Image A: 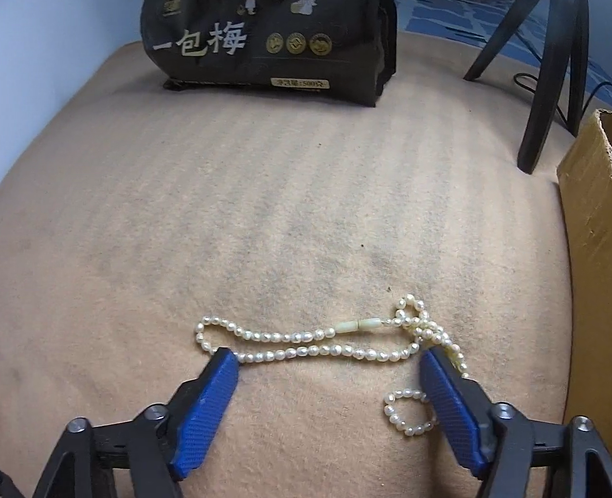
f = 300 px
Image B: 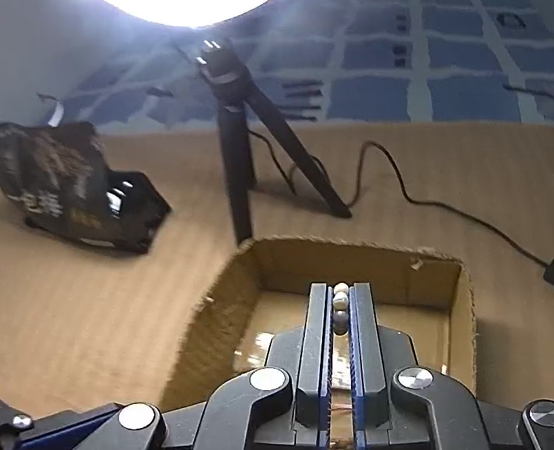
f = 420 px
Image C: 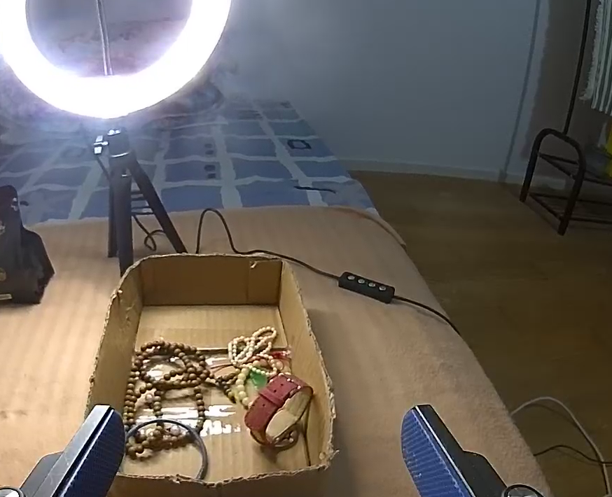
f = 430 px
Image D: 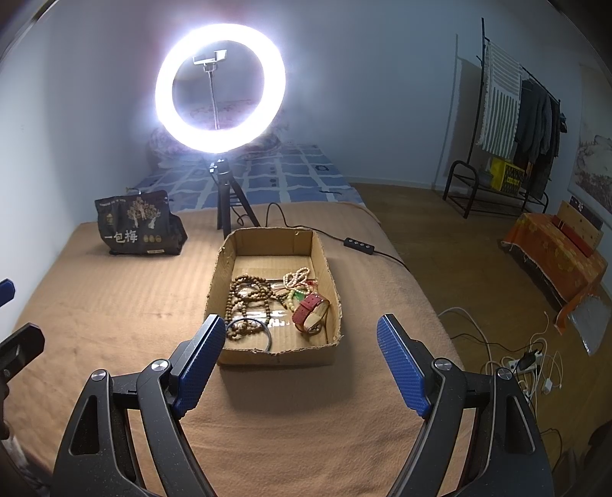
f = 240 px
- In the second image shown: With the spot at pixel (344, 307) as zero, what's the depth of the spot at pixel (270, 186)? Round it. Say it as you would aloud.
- Thirty-four centimetres
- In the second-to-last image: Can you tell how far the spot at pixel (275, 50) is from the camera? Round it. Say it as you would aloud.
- One hundred fifty-nine centimetres
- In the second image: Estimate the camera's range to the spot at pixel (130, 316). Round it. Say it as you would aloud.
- Thirty-seven centimetres
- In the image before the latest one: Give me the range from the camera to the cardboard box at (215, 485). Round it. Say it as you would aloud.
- Twenty-three centimetres
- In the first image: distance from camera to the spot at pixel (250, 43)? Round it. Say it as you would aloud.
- Nineteen centimetres
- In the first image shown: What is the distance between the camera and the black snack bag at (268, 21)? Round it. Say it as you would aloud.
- Seventeen centimetres
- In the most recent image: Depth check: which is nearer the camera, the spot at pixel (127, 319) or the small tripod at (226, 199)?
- The spot at pixel (127, 319)
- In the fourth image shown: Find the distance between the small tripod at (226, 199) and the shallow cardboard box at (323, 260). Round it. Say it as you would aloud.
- Twenty-three centimetres
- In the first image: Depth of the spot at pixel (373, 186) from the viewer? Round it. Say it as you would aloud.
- Fifteen centimetres
